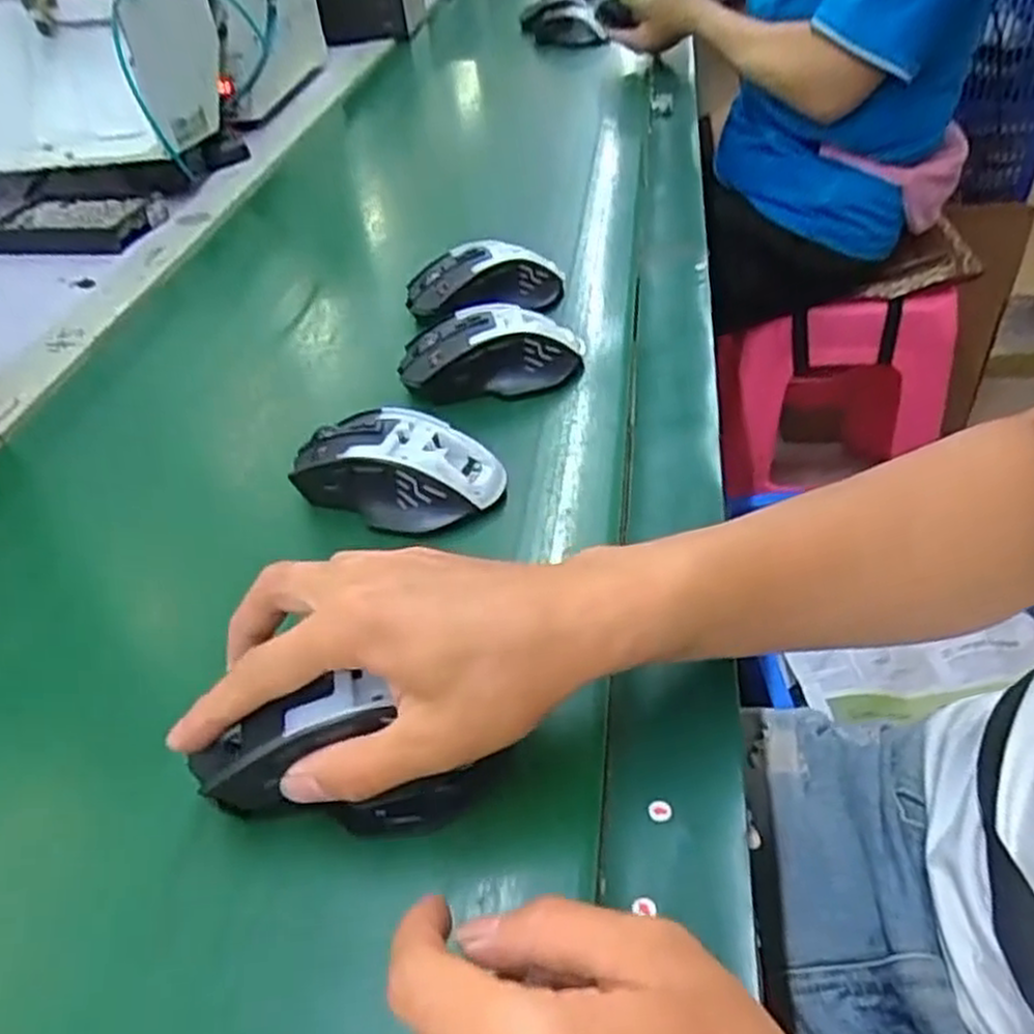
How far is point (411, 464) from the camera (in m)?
0.418
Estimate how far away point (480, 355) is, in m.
0.497
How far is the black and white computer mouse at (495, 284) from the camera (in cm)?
58.3
